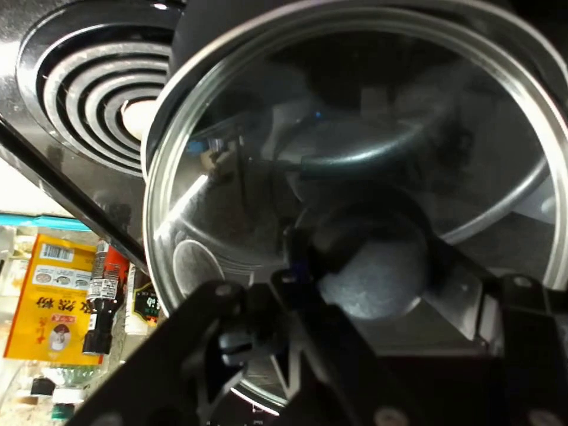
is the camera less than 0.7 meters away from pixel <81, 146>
yes
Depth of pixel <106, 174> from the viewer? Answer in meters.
About 0.388 meters from the camera.
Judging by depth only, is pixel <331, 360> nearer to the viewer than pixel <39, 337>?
yes
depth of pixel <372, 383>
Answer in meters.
Pixel <372, 383> sits about 0.076 meters away.
